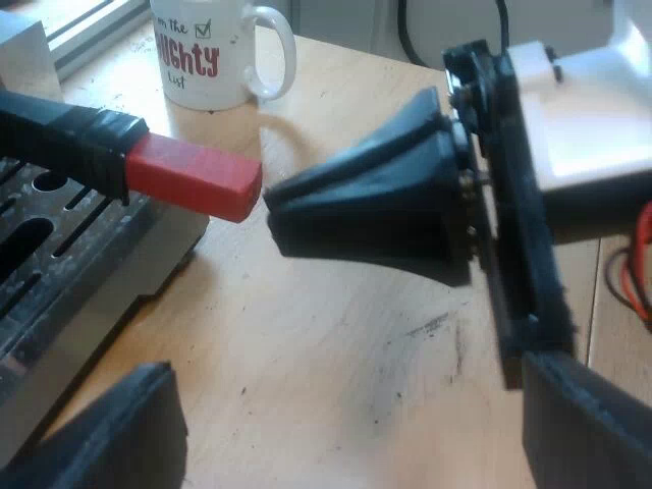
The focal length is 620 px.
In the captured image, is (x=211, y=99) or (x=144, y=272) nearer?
(x=144, y=272)

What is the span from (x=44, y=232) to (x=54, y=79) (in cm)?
20.1

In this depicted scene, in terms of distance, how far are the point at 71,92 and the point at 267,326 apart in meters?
0.30

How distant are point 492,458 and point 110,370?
20.6 centimetres

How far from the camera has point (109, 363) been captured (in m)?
0.34

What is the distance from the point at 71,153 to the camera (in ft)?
0.74

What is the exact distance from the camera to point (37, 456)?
83mm

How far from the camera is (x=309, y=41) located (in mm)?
618

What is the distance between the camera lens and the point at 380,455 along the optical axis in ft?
1.03

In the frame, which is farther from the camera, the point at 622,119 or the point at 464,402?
the point at 464,402

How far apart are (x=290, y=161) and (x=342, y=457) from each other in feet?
0.81

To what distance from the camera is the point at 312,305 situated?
0.38 meters

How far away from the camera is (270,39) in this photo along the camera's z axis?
61.4cm

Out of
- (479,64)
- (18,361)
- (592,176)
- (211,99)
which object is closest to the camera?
(592,176)

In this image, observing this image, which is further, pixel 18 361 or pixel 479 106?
pixel 18 361

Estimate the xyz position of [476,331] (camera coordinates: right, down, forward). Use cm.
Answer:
(8.6, 4.3, 37.5)

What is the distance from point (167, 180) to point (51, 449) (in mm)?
153

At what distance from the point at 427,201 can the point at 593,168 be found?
0.05 meters

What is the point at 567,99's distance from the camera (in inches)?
7.34

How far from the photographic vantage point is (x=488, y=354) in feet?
1.19

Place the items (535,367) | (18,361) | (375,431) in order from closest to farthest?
(535,367), (18,361), (375,431)

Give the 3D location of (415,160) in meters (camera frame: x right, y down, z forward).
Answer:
(0.027, -0.033, 0.203)

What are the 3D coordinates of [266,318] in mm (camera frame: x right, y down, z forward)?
(-41, 35, 369)
